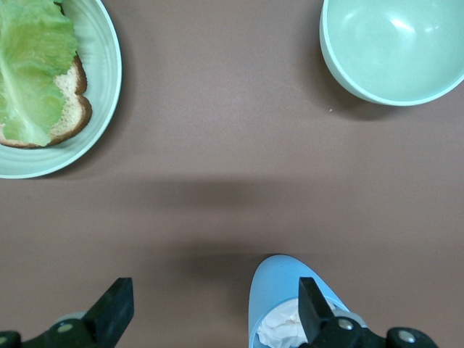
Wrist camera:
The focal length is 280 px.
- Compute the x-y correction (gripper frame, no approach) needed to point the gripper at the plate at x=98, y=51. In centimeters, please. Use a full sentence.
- The gripper should go 12 cm to the left and 17 cm up.
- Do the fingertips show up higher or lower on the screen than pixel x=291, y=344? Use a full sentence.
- The fingertips are higher in the frame.
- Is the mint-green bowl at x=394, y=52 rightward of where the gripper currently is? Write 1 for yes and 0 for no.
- 1
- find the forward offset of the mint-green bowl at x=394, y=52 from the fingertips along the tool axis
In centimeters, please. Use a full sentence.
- Along the tool axis, the mint-green bowl at x=394, y=52 sits beyond the tool tip by 11 cm.
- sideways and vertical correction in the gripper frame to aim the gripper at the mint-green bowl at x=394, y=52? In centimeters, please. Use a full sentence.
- It's 16 cm to the right and 17 cm up in the gripper's frame.
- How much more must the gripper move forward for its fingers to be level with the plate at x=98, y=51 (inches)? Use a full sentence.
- The along-axis distance from the fingertips to the plate at x=98, y=51 works out to 4 in.
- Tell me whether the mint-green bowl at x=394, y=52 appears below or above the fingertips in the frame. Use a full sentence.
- The mint-green bowl at x=394, y=52 appears above the fingertips in the frame.
